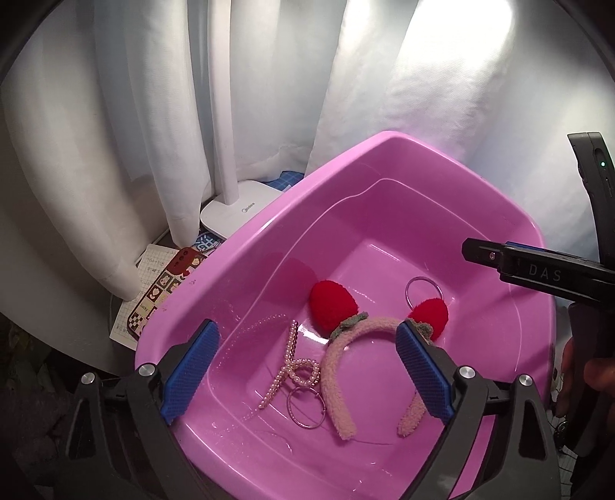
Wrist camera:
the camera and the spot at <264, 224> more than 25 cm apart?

No

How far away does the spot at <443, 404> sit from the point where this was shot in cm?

6.0

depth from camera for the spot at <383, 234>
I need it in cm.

36.6

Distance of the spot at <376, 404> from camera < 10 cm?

No

